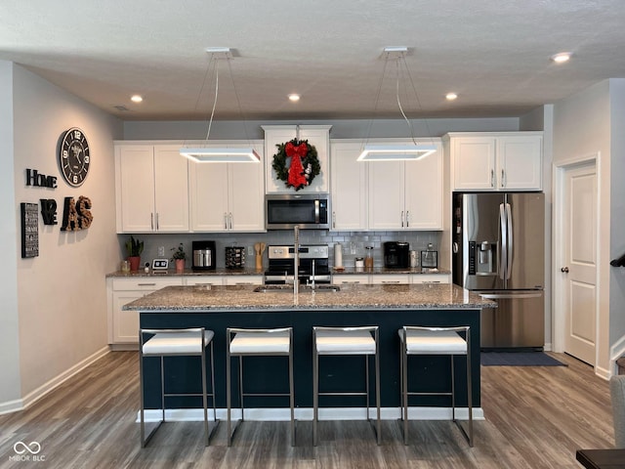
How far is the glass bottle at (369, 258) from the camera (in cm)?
561.5
